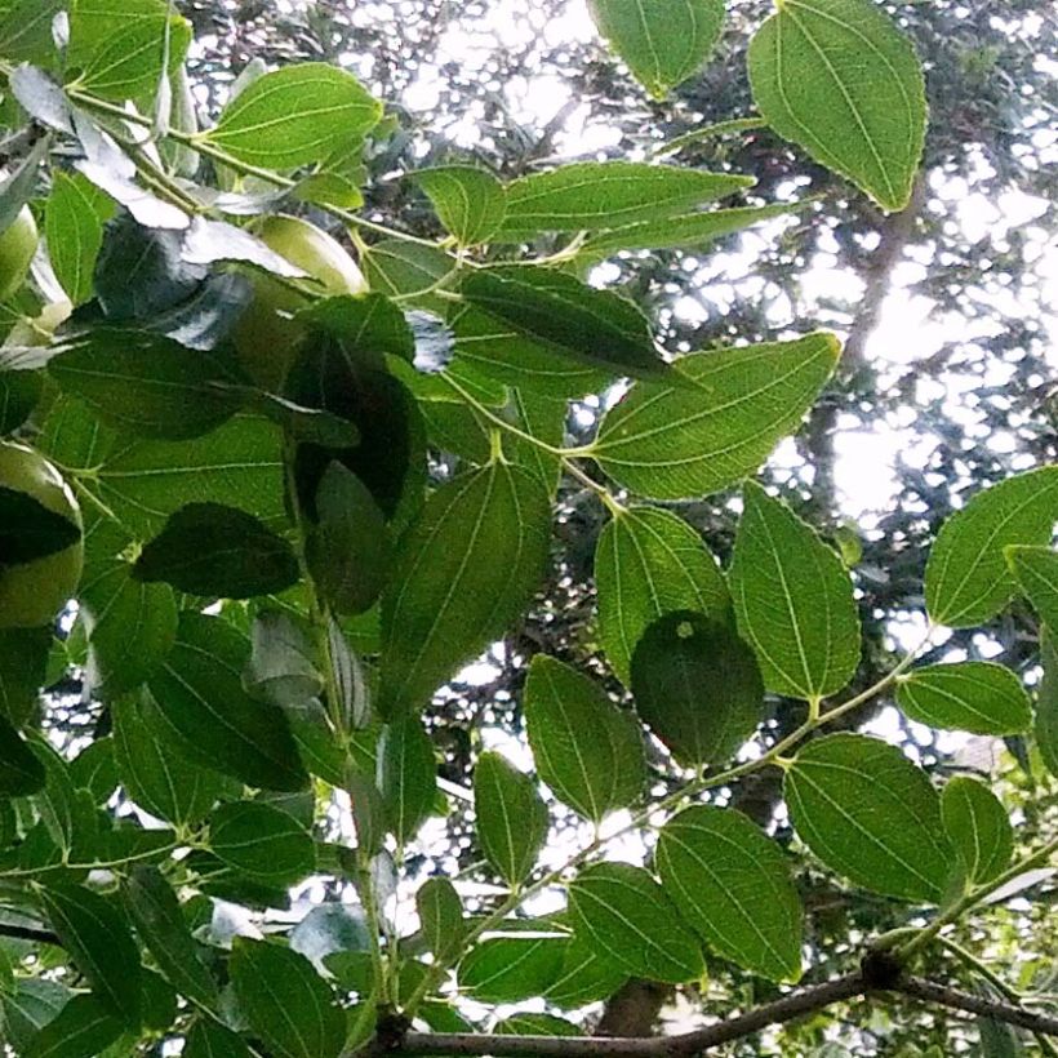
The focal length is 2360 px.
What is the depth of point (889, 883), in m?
0.499
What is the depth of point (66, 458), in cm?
50.1
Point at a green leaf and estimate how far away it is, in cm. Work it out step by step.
Position in the image: (461, 579)
Endpoints: (383, 714), (523, 471)
Span in the image = sqrt((523 - 383)**2 + (714 - 471)**2) = 280 px
Actual span ~ 5.8 cm
Depth = focal length * actual span / span in the image = 2360 * 5.8 / 280 = 48.9 cm
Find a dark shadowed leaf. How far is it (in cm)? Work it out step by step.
Position in the image: (225, 707)
Endpoints: (177, 632), (280, 788)
Span in the image = sqrt((280 - 177)**2 + (788 - 632)**2) = 187 px
Actual span ~ 4.2 cm
Depth = focal length * actual span / span in the image = 2360 * 4.2 / 187 = 53.0 cm
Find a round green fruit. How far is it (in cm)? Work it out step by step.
Position in the image: (279, 301)
Endpoints: (253, 378), (318, 229)
Span in the image = sqrt((318 - 253)**2 + (378 - 229)**2) = 163 px
Actual span ~ 3.2 cm
Depth = focal length * actual span / span in the image = 2360 * 3.2 / 163 = 46.3 cm
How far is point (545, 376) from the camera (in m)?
0.476
